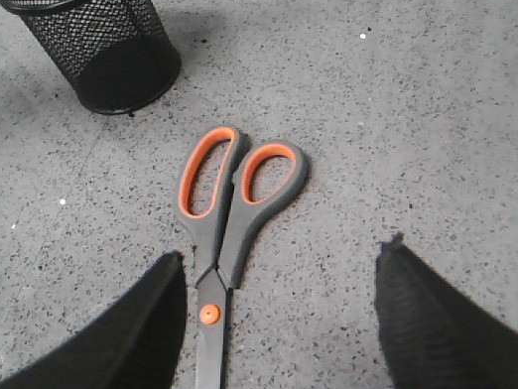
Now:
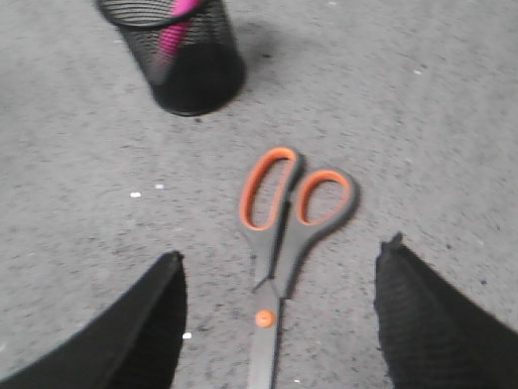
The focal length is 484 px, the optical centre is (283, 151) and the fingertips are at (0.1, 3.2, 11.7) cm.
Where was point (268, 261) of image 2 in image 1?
[211, 250]
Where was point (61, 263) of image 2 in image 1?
out of view
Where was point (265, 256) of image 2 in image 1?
[208, 245]
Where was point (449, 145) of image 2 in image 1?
[401, 103]
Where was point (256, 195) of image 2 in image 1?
[197, 183]
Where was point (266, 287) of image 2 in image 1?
[210, 279]
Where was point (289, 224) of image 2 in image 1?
[233, 207]
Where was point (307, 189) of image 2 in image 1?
[251, 167]
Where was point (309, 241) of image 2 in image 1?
[256, 222]
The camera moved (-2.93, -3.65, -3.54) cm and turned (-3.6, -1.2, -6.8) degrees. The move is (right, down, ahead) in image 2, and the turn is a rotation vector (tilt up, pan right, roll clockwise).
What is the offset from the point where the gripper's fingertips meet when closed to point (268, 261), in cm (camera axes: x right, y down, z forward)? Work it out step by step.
In image 1: (211, 250)
Lens distortion: small
Corrected for the turn = (211, 250) rotated by (3.6, 1.2, 6.8) degrees = (213, 210)
Disparity in x = 213 - 268 = -55 px
Pixels from centre = 213 - 283 = -70 px
Depth = (focal length × move right - pixels from centre × move ahead) / disparity = (484 × (-2.93) - (-70) × (-3.54)) / (-55) = (-1418.12 - 247.8) / (-55) = -1665.92 / (-55) = 30.3 cm
Right of the camera = (x - centre x) × depth / focal length = (268 - 283) × 30.3 / 484 = -0.9 cm
Down from the camera = (y - centre y) × depth / focal length = (261 - 151) × 30.3 / 484 = 6.9 cm
From the fingertips = (right, down, depth) - fingertips = (-0.9, 6.9, 30.3) - (0.1, 3.2, 11.7) = (-1.0, 3.7, 18.6) cm
Between the fingers? no
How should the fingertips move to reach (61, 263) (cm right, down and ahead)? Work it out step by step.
In image 1: out of view, so can't triangulate
Estimated depth ≈ 33.2 cm
Right of the camera ≈ -15.1 cm
Down from the camera ≈ 7.6 cm
From the fingertips = (right, down, depth) - fingertips = (-15.1, 7.6, 33.2) - (0.1, 3.2, 11.7) = (-15.2, 4.4, 21.5) cm
Between the fingers? no
